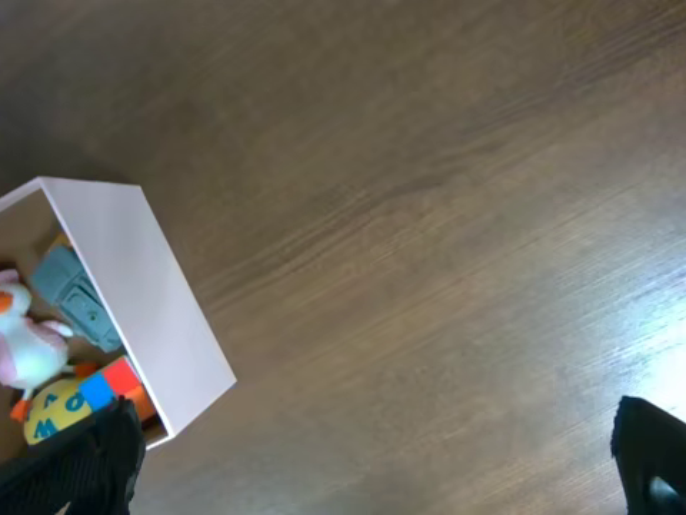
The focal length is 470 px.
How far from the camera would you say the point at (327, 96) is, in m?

0.365 metres

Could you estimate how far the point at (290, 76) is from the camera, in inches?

14.5 inches

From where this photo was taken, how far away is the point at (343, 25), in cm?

35.9 centimetres

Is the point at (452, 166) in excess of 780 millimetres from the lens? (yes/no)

no

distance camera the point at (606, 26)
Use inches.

12.9 inches

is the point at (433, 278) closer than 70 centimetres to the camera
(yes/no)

yes

